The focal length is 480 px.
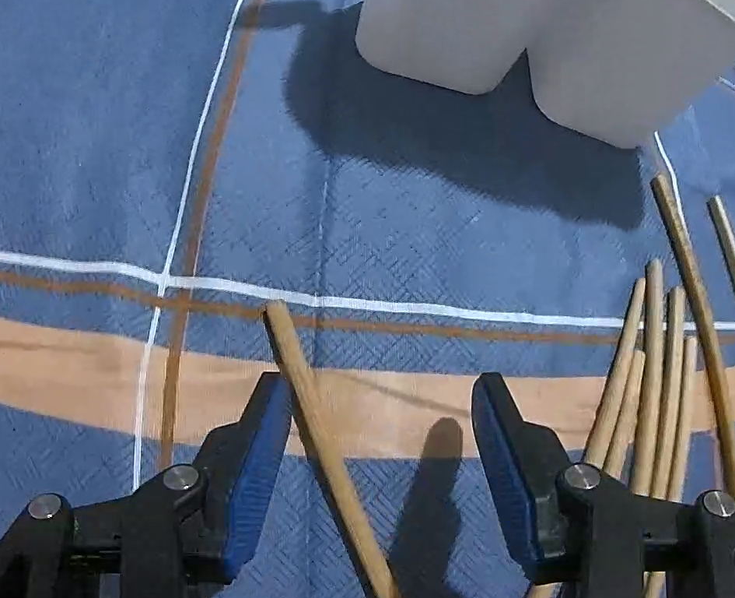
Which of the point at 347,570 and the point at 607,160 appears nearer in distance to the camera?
the point at 347,570

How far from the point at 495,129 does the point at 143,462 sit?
17.5 centimetres

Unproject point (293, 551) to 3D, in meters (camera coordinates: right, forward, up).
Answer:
(-0.020, 0.116, -0.069)

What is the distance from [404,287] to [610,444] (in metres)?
0.092

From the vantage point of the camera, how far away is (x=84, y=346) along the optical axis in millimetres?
120

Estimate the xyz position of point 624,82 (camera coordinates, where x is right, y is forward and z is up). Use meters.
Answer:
(0.104, 0.159, 0.086)

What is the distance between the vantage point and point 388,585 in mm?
117

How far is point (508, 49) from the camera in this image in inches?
6.26

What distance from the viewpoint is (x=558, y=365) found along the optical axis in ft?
0.502

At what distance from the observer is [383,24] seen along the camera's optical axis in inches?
6.16

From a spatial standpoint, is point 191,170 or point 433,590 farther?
point 191,170

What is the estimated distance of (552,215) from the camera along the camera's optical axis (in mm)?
174

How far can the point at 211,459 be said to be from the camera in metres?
0.087

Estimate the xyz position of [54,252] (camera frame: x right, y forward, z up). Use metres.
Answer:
(-0.098, 0.126, 0.012)

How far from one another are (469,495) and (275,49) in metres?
0.176

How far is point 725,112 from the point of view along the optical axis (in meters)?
0.253

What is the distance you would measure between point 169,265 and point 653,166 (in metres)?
0.222

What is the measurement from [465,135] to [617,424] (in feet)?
0.408

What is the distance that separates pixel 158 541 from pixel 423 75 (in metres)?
0.179

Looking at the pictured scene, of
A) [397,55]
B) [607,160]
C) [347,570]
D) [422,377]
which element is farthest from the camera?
[607,160]

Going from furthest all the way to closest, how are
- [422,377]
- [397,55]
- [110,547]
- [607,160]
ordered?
[607,160], [397,55], [422,377], [110,547]

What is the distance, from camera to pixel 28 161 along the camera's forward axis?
13.2 centimetres

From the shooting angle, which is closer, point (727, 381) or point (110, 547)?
point (110, 547)
